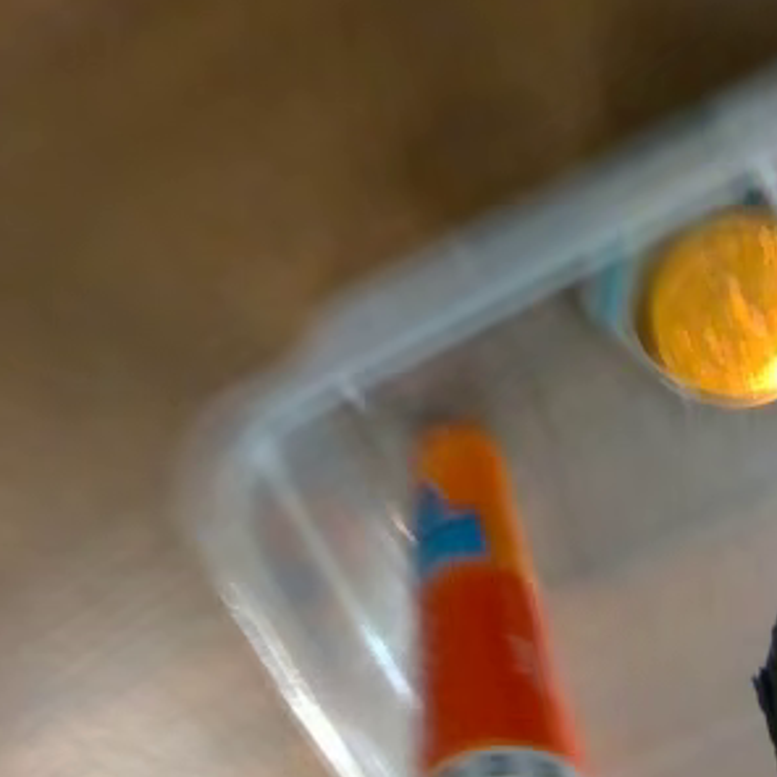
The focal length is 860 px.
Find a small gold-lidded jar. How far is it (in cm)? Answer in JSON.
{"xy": [736, 300], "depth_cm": 18.3}
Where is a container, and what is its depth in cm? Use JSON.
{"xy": [707, 510], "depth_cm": 25.4}
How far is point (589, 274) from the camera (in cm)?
23.8
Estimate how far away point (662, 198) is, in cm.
23.3
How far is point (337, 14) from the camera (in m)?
0.225
